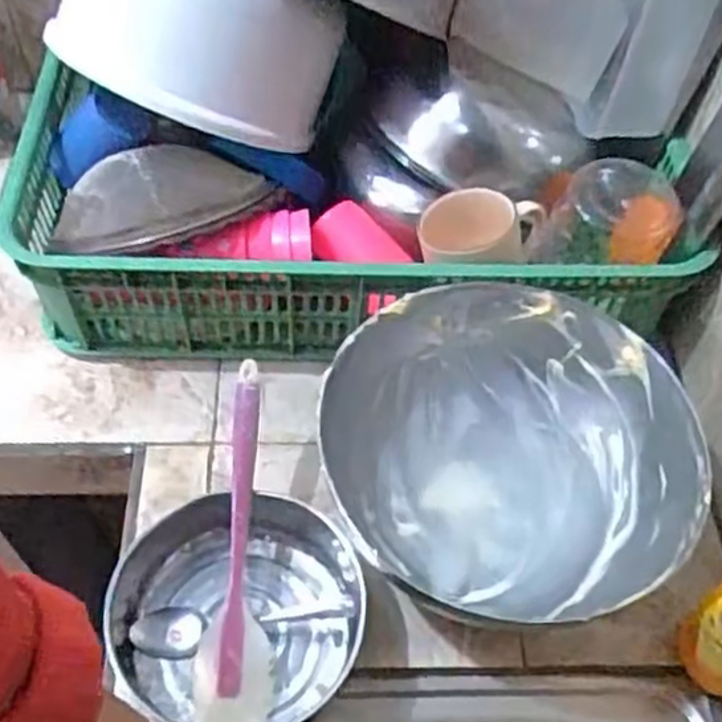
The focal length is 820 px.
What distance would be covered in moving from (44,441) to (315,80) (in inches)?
16.71

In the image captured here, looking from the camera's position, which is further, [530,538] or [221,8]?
[221,8]

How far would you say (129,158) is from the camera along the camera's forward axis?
2.405ft

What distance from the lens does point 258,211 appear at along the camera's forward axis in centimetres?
71.4

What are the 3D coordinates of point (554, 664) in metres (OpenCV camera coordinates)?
(0.150, 0.236, 0.639)

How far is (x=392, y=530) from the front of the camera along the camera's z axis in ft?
2.146

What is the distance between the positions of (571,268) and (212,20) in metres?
0.400

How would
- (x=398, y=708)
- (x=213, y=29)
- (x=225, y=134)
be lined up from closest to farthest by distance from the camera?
(x=398, y=708) < (x=225, y=134) < (x=213, y=29)

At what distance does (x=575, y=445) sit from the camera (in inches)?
27.55

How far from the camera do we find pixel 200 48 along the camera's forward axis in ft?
2.648

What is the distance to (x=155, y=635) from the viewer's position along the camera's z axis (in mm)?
612

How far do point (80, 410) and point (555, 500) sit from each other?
42.5cm

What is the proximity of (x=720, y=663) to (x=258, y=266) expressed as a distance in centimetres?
44.6

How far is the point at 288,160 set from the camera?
763 mm

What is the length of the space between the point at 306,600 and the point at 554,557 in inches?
7.95

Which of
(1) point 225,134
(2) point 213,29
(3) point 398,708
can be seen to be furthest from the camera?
(2) point 213,29

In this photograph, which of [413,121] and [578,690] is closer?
[578,690]

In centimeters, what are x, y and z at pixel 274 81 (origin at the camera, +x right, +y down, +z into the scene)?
(-8.6, -27.8, 81.9)

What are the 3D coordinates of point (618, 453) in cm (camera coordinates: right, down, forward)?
(21.0, 7.6, 67.5)

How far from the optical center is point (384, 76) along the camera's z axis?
772mm

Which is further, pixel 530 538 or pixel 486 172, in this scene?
pixel 486 172

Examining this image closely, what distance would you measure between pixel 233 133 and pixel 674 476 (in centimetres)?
45.6

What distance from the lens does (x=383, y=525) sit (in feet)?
2.137
